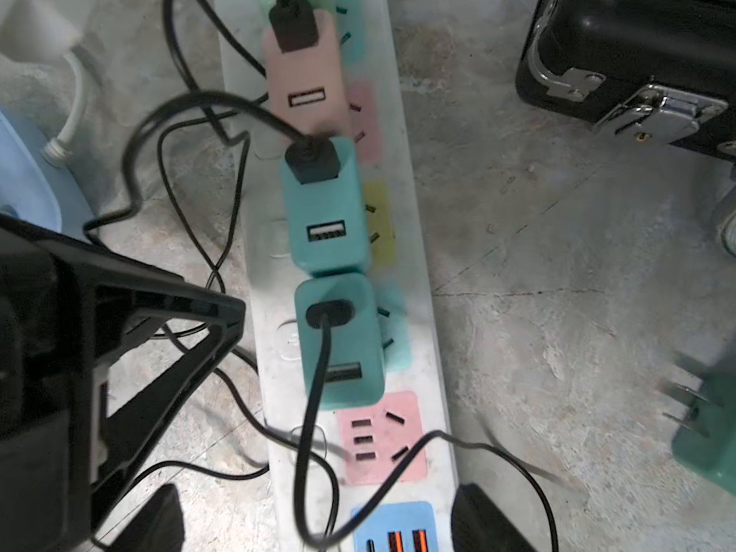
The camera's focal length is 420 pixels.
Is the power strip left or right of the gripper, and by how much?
4.2 centimetres right
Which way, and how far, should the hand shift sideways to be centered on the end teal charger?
1.3 centimetres right
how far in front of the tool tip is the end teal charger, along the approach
4.9 centimetres
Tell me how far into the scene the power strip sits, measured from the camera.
17.3 centimetres
